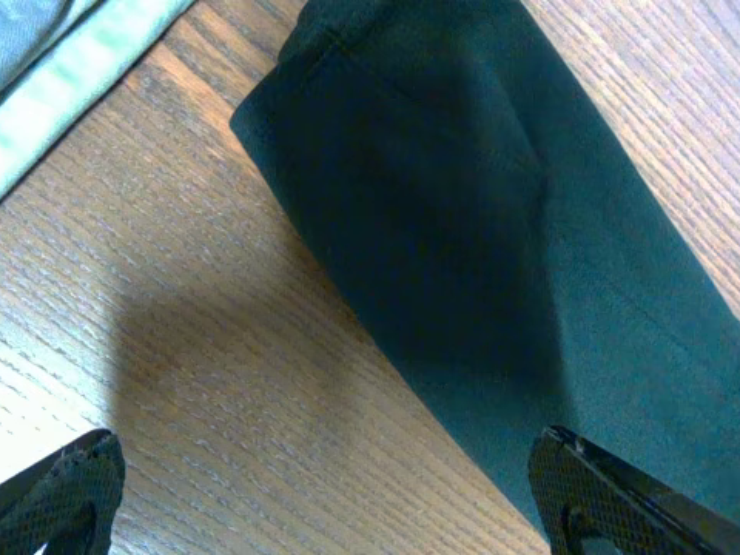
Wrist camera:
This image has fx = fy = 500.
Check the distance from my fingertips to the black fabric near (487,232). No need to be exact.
Approx. 0.11 m
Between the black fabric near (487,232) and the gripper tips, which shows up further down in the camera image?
The gripper tips
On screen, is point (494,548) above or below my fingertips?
Below
